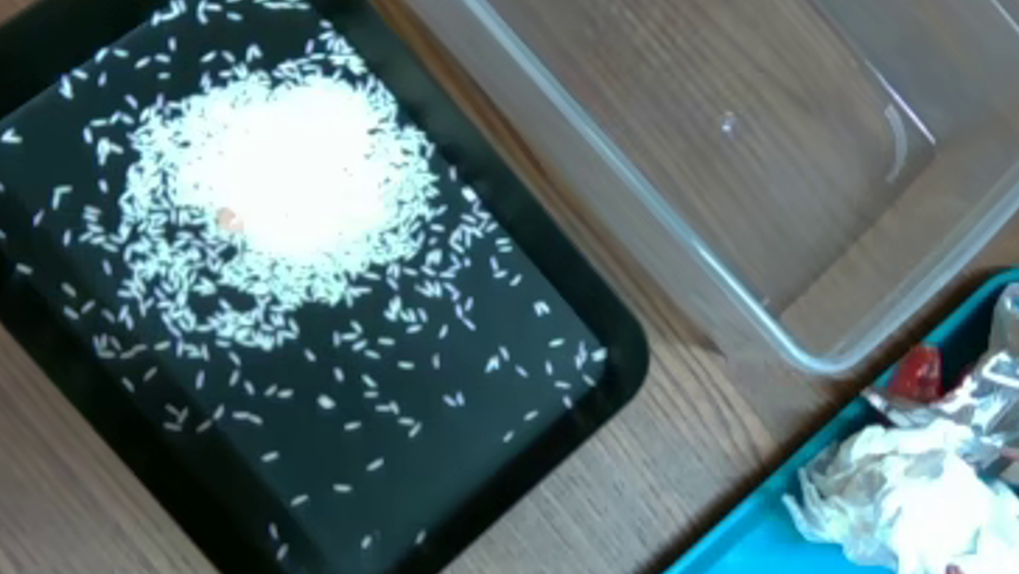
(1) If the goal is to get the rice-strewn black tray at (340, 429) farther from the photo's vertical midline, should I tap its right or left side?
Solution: Right
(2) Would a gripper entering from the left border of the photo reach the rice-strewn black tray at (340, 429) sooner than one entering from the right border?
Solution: Yes
